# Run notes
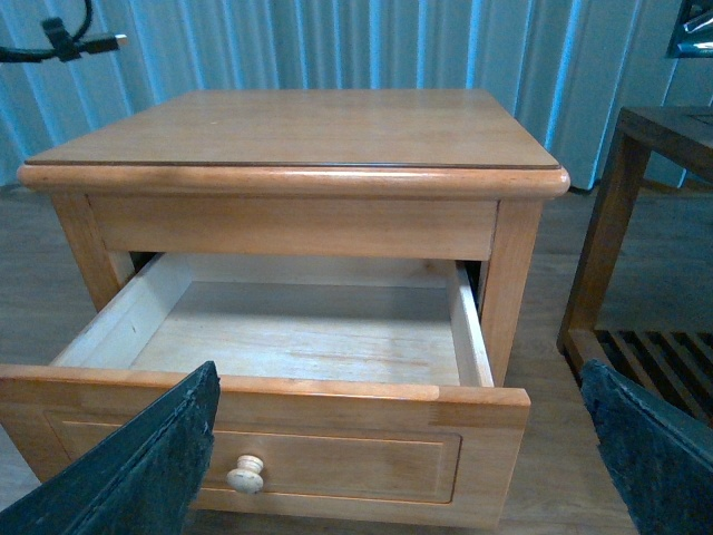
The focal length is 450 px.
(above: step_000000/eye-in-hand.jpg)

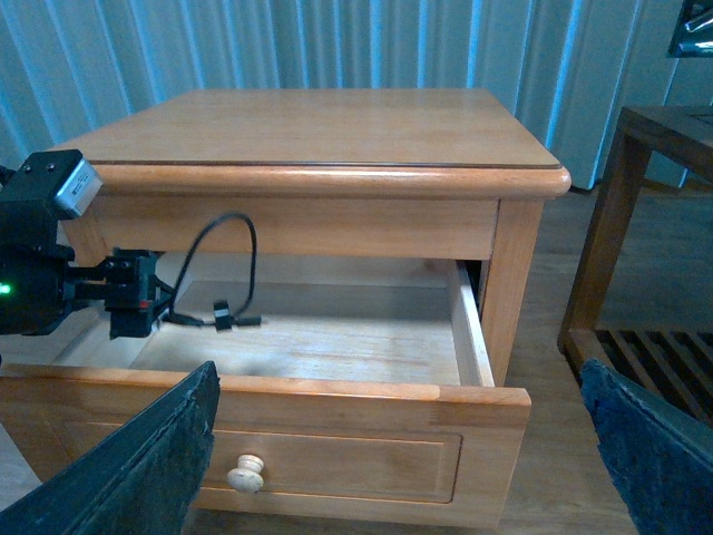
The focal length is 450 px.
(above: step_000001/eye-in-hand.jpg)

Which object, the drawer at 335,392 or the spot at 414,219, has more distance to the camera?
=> the spot at 414,219
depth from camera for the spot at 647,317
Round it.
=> around 99 cm
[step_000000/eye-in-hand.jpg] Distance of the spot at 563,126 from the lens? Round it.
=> around 143 cm
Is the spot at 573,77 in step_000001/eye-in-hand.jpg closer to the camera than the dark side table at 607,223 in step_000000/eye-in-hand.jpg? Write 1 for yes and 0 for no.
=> 0
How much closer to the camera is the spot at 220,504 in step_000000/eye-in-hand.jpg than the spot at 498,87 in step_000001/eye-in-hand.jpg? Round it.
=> 105 cm
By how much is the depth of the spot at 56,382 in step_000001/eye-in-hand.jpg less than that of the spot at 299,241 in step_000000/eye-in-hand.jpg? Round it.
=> 12 cm
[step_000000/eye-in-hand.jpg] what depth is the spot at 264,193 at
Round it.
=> around 38 cm
